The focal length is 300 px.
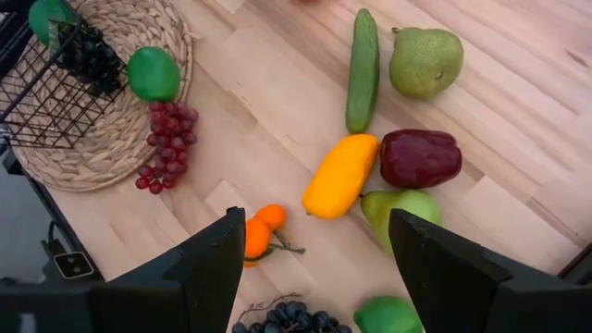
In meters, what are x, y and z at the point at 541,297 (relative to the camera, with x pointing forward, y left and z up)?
(0.050, -0.042, -0.021)

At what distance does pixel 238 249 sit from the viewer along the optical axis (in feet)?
0.302

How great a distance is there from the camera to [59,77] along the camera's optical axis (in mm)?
523

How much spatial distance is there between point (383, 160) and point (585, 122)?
22.7cm

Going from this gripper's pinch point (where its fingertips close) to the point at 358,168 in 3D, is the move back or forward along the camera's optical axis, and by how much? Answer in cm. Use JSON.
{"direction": "forward", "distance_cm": 22.9}

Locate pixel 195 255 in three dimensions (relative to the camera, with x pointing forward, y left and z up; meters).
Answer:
(0.069, 0.022, -0.020)

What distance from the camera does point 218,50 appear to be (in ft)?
1.521

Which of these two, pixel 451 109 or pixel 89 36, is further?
pixel 89 36

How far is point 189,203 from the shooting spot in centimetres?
43.5

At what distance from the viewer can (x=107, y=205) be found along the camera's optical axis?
0.470m

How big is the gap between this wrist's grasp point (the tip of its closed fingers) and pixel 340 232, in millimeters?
277

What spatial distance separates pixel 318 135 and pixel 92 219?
0.381 metres

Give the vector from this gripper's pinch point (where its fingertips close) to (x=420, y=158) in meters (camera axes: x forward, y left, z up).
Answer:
(0.201, -0.122, 0.029)

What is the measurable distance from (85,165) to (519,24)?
64.3cm

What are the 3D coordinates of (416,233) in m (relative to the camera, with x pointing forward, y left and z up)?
(0.087, -0.036, -0.019)

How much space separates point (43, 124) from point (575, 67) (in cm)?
77.5

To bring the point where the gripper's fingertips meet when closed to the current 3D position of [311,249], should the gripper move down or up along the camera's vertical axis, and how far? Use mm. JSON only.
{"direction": "down", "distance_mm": 83}

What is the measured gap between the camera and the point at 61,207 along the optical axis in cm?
49.3

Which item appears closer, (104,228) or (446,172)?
(446,172)

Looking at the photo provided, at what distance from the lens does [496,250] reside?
1.081 feet

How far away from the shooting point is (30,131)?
1.699 feet

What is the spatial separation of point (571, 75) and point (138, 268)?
46.4 centimetres

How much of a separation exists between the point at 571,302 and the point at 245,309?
395 mm

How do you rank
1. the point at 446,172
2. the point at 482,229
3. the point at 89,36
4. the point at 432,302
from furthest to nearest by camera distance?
the point at 89,36 → the point at 482,229 → the point at 446,172 → the point at 432,302

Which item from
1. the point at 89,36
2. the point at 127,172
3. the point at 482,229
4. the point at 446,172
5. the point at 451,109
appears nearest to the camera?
the point at 446,172

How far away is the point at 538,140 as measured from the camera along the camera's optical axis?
33.6cm

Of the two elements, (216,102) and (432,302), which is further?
(216,102)
